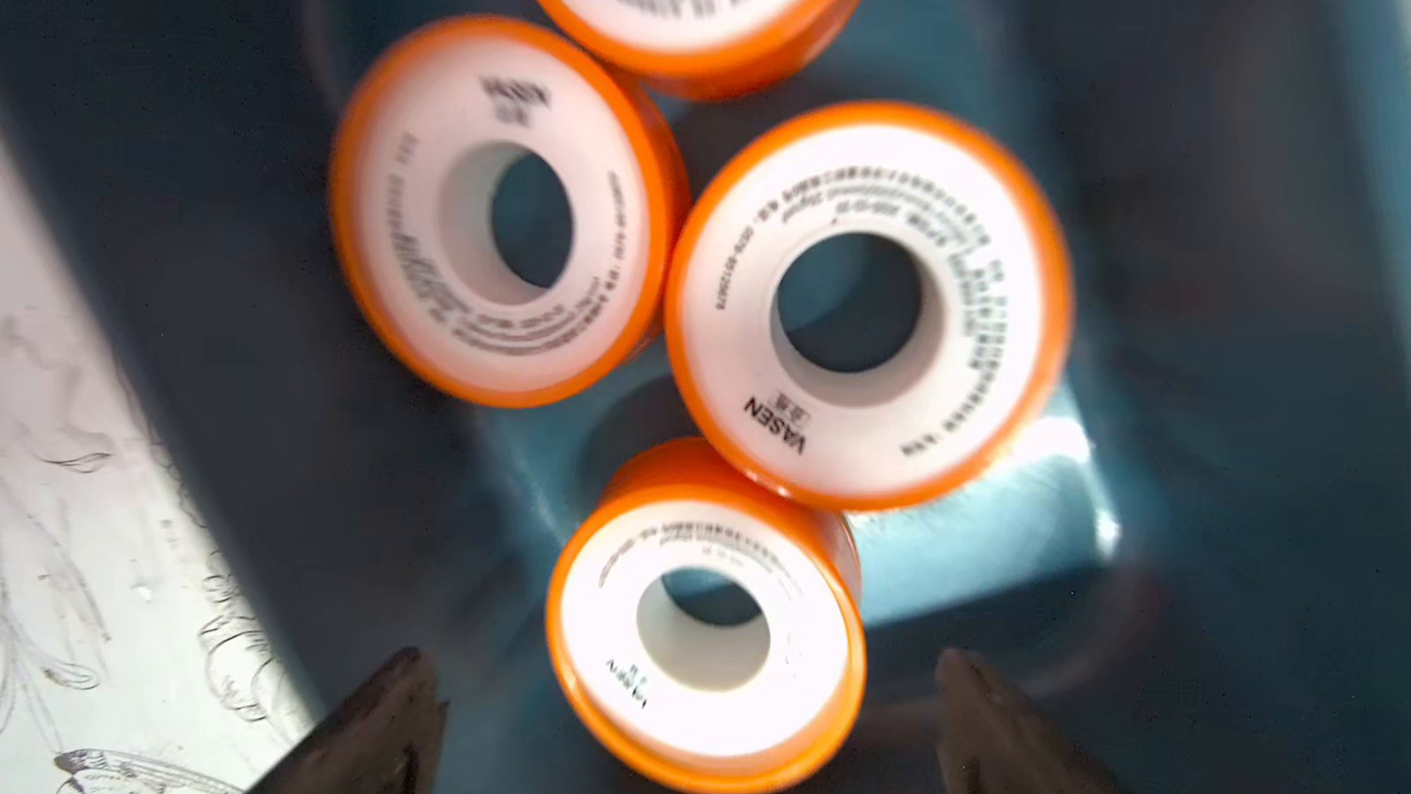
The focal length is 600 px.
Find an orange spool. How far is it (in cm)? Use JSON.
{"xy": [882, 437], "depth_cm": 11.4}
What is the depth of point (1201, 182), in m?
0.082
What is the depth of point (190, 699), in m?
0.214
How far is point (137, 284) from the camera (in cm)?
10.0
